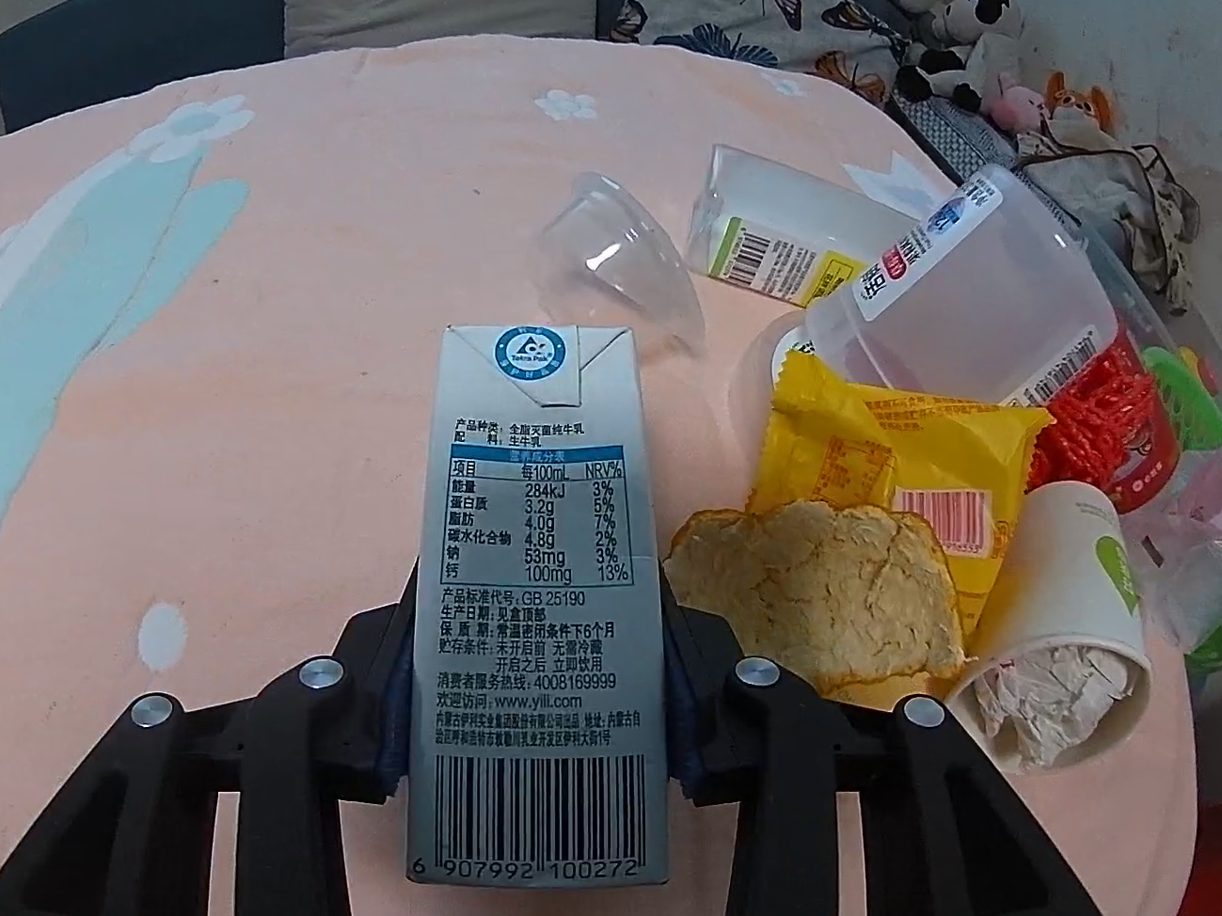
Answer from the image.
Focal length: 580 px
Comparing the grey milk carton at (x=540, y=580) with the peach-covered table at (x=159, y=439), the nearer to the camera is the grey milk carton.
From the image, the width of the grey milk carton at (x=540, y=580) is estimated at 4 cm.
